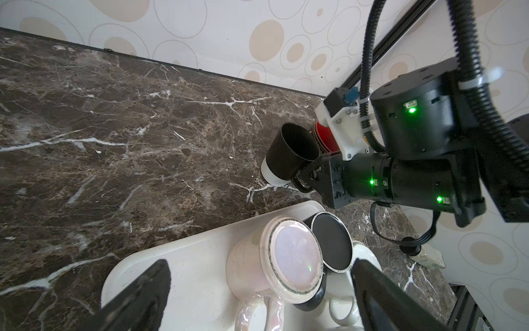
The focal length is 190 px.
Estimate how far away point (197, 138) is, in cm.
36.4
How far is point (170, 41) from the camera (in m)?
0.428
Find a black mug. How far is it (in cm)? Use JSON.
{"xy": [285, 154], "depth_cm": 32.3}
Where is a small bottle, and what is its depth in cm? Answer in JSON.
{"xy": [423, 254], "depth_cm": 46.4}
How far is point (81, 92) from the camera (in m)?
0.301
